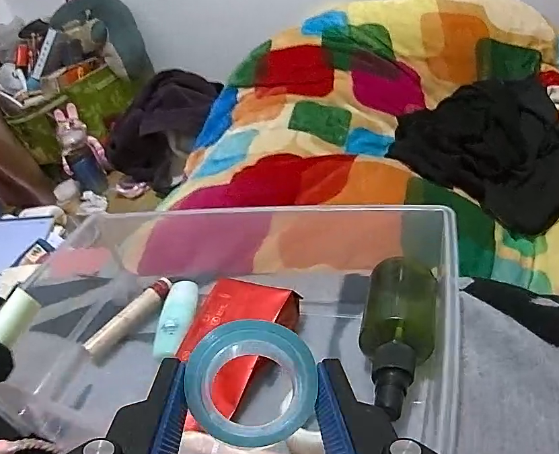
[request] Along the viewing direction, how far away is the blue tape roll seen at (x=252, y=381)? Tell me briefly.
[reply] The blue tape roll seen at (x=252, y=381) sits about 22.7 centimeters away.
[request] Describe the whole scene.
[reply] A clear plastic container holding several small items sits in front of a colourful patchwork-patterned cover with dark cloth lying on it. A gripper reaches in from the bottom edge with a round blue object between its fingers. Assorted clutter, including a pink rabbit-like figure, is in the background on the left.
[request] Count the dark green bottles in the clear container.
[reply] There is one dark green bottle in the container.
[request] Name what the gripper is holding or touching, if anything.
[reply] A blue ring-shaped roll
